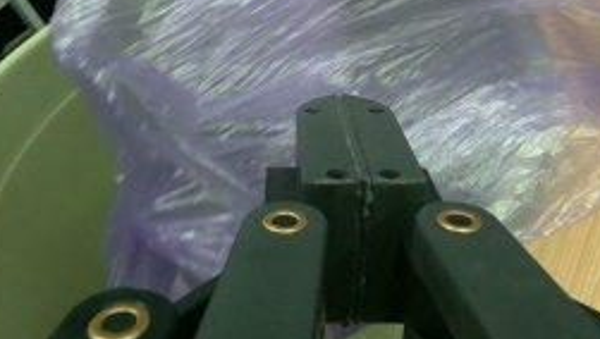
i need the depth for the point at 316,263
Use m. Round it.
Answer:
0.07 m
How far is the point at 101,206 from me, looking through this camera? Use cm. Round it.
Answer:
27 cm
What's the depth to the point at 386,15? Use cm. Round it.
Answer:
17 cm
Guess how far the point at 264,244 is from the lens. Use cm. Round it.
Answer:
7 cm
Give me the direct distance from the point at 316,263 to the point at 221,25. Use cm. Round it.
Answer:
14 cm
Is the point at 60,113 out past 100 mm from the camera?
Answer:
yes
